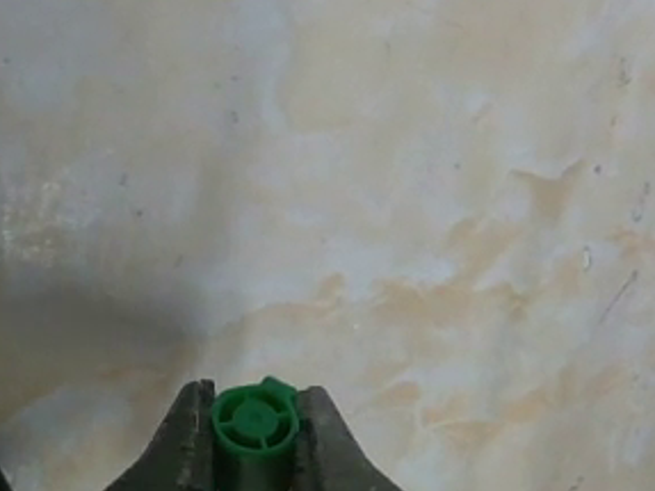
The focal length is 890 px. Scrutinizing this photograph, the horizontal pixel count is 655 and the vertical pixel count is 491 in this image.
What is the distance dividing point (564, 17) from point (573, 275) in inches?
2.55

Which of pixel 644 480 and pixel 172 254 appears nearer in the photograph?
pixel 172 254

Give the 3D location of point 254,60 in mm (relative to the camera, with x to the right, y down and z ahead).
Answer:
(-13, -32, 156)

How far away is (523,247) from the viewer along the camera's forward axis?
0.714 feet

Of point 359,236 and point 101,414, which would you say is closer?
point 101,414

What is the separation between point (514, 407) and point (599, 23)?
9.5 cm

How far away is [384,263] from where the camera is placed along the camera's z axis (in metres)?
0.187

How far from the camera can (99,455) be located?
0.494ft

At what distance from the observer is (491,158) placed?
0.203m

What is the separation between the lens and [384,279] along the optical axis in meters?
0.188

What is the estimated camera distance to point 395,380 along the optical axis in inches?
7.77

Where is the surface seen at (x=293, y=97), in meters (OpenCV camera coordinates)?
(-0.006, -0.027, 0.163)

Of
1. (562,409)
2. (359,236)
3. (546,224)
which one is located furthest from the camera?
(562,409)

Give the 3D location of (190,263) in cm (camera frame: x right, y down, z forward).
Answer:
(-2.4, 0.3, 15.5)

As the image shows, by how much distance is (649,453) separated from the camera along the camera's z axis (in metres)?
0.282

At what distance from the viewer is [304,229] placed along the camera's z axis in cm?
17.1

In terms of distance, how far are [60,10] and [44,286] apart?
42 mm

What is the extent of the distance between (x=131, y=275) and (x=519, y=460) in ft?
0.432

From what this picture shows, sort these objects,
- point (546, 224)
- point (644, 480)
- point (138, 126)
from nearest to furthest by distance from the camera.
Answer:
point (138, 126) < point (546, 224) < point (644, 480)

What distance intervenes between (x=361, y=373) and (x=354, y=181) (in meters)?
0.042

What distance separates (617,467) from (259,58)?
181 mm

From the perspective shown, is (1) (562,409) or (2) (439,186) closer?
(2) (439,186)

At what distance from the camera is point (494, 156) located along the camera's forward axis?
0.665 ft
